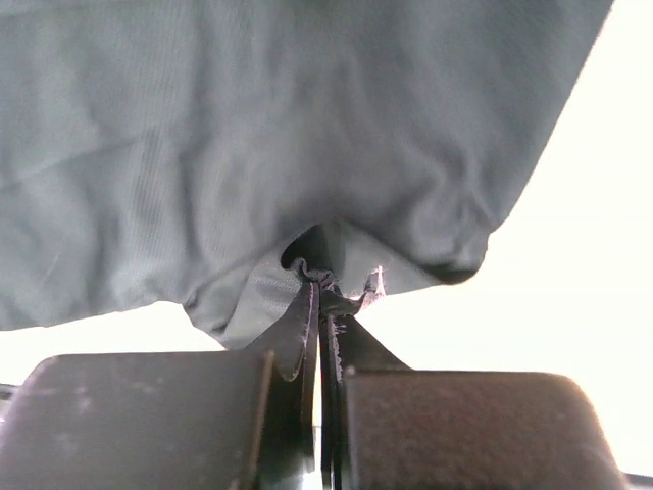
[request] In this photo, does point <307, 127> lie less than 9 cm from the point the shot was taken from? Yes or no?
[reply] No
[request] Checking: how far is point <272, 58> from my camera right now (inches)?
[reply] Depth: 5.1 in.
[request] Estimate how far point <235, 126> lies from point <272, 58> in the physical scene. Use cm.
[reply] That's roughly 3.1 cm.
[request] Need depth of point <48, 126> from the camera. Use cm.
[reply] Point <48, 126> sits about 16.2 cm away.
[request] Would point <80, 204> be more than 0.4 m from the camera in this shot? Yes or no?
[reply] No
